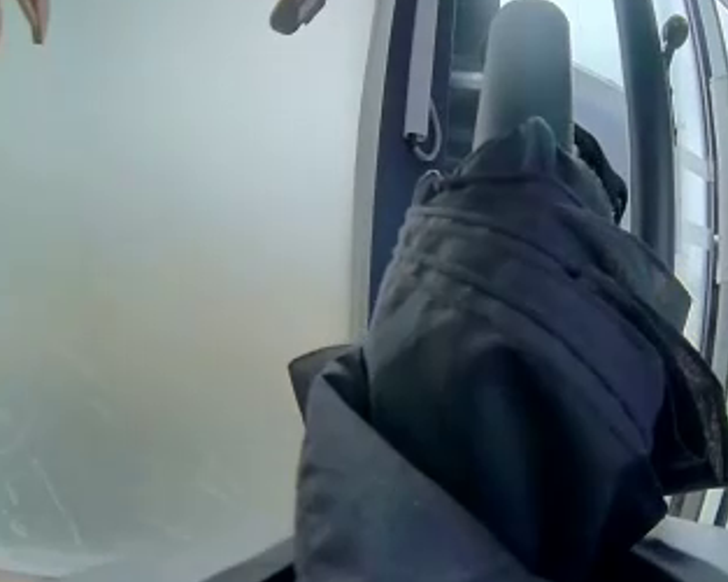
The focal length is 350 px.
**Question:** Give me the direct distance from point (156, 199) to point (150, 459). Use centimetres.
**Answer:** Estimated: 30.4 centimetres.

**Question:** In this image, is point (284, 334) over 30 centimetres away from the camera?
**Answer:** Yes

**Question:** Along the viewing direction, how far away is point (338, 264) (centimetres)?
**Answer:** It's 43.1 centimetres away.

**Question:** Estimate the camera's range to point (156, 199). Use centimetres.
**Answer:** About 39.4 centimetres from the camera.

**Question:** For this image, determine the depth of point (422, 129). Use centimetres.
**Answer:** Its depth is about 34.5 centimetres.

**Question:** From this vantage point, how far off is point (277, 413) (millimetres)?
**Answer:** The camera is 419 millimetres from point (277, 413).

